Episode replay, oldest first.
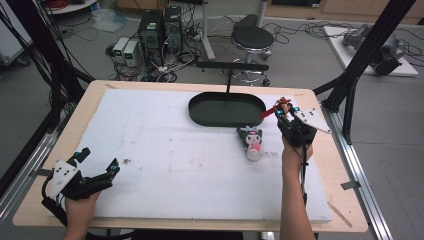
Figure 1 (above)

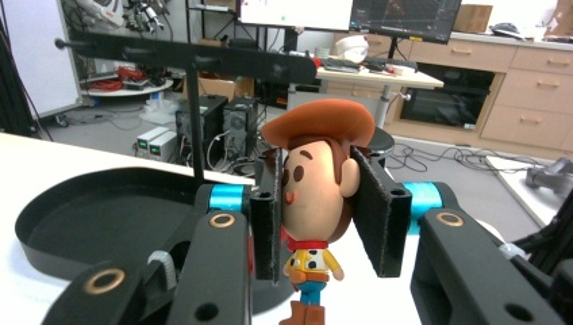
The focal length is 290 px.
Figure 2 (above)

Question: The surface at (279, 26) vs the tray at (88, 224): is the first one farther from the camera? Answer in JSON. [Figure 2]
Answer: {"value": true}

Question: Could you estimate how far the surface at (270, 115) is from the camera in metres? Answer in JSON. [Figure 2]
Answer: {"value_m": 2.68}

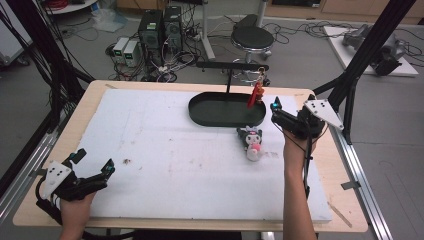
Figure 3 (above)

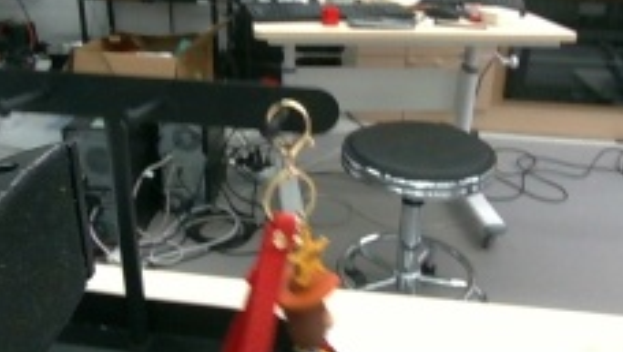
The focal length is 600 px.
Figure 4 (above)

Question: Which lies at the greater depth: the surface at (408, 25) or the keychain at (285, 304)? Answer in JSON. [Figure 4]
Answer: {"value": "surface at (408, 25)"}

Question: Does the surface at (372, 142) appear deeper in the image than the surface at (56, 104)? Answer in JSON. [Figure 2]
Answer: {"value": false}

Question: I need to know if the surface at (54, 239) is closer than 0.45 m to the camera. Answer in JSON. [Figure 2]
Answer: {"value": true}

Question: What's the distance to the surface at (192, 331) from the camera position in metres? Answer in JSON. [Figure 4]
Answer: {"value_m": 0.40}

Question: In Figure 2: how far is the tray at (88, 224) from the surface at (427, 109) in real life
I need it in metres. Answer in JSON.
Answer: {"value_m": 2.60}

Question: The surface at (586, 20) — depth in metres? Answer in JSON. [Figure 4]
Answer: {"value_m": 2.43}

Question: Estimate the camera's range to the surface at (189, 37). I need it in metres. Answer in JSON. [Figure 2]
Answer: {"value_m": 2.84}

